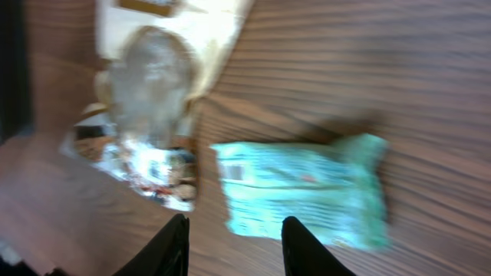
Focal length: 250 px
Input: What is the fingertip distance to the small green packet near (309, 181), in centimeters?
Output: 8.3 cm
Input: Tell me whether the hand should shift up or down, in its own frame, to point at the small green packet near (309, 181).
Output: down
